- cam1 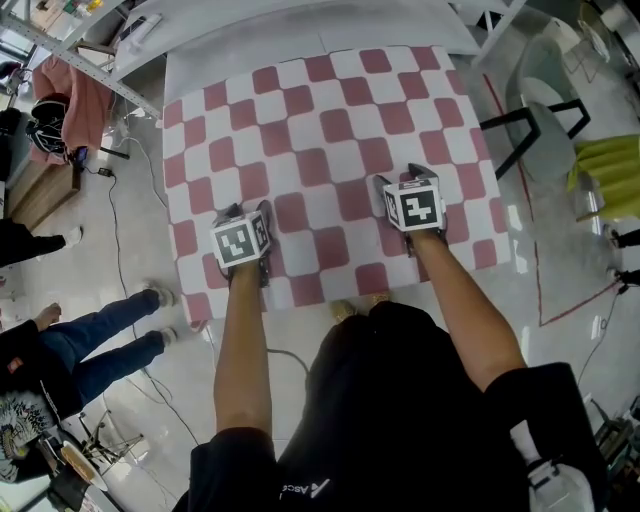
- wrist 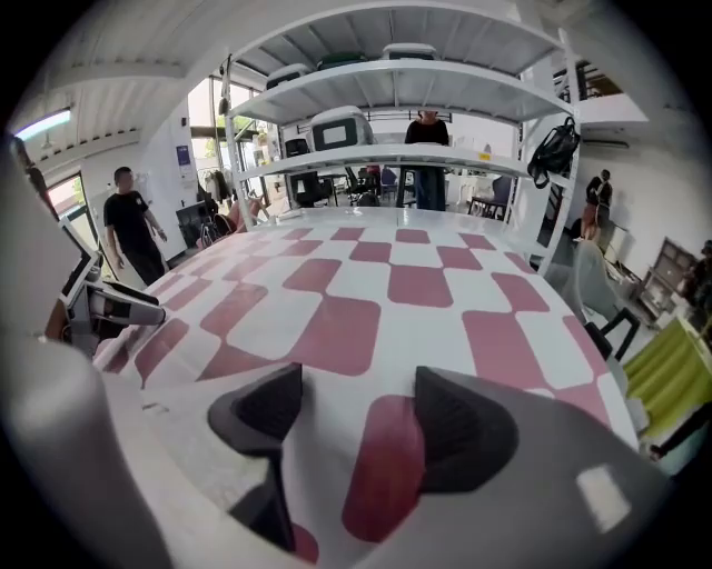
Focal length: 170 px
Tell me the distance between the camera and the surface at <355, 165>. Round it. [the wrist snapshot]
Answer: about 112 cm
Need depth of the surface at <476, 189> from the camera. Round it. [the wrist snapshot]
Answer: about 275 cm
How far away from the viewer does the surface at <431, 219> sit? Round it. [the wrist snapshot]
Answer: about 102 cm
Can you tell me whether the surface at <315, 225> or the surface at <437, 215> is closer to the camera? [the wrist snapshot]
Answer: the surface at <315, 225>
